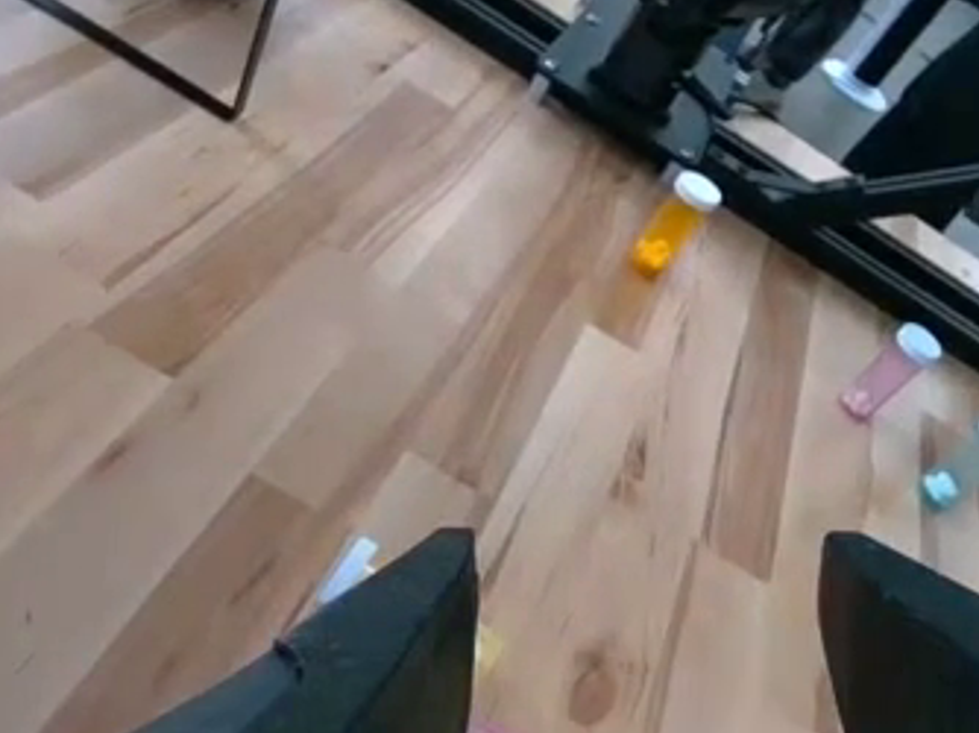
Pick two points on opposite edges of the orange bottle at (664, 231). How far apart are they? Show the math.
Actual size ≈ 6.5 cm
Opposite edges: (636, 268), (705, 181)
Size in the image = √((705 − 636)² + (268 − 181)²) = 111 px
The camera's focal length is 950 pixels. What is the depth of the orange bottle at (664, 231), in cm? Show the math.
Distance = focal length × actual size / size in the image = 950 × 6.5 / 111 = 55.6 cm
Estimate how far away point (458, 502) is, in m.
0.39
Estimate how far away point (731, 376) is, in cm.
54.1
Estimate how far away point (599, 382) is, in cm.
48.2
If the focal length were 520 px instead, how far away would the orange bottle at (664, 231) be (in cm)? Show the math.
Distance = focal length × actual size / size in the image = 520 × 6.5 / 111 = 30.5 cm
